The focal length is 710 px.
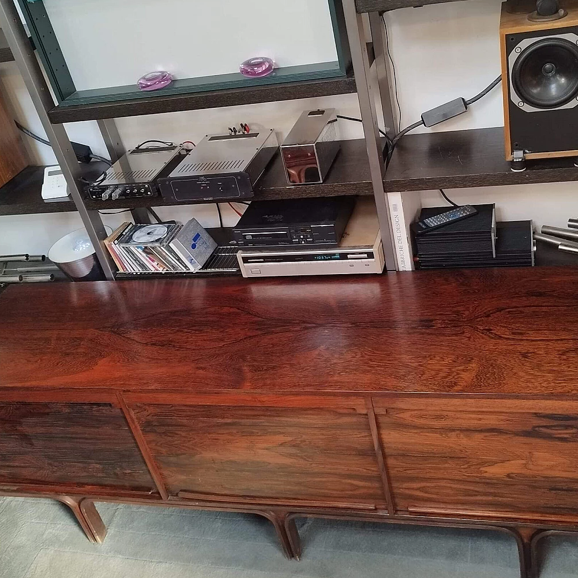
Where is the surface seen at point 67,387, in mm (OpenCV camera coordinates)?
(-530, 235, 1738)

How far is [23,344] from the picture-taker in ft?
6.33

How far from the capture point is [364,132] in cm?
174

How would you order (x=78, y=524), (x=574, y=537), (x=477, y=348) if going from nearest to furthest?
1. (x=477, y=348)
2. (x=574, y=537)
3. (x=78, y=524)

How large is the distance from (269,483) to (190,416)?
27 centimetres

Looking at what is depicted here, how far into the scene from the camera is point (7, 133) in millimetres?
2140

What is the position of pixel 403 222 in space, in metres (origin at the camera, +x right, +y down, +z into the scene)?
(0.29, -0.17, 1.78)

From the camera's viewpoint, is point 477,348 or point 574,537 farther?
point 574,537

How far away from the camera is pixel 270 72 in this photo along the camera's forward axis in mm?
1677

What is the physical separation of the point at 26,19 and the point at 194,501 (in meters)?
1.28

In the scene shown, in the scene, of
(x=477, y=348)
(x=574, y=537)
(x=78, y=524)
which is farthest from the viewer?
(x=78, y=524)

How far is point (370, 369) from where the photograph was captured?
1542 millimetres

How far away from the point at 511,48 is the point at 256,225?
0.75 meters

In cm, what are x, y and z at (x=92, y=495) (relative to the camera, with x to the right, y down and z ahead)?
(-53, 56, 198)

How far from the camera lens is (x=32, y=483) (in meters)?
2.04

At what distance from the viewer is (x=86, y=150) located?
2108 millimetres

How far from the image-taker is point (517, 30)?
4.65ft

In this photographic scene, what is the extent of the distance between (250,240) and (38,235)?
0.96 metres

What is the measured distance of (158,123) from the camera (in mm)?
2079

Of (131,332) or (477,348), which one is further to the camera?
(131,332)

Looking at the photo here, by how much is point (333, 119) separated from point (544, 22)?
617 millimetres

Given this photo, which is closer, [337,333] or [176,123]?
[337,333]

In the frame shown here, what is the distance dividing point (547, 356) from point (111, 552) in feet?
4.44
